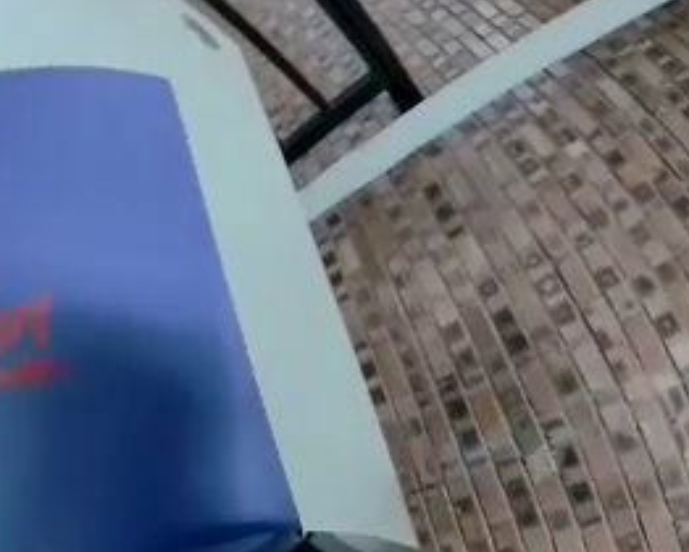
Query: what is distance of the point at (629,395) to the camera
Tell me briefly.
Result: Roughly 70.1 cm from the viewpoint.
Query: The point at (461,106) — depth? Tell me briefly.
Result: That's 95.9 cm.
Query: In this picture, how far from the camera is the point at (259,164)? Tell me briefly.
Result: Around 38.0 cm.
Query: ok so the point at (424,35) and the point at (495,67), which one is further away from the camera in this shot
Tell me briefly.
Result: The point at (424,35) is the farther one.
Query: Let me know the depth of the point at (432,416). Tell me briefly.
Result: The depth is 89.7 cm.
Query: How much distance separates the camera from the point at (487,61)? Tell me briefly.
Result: I'd estimate 92.5 cm.
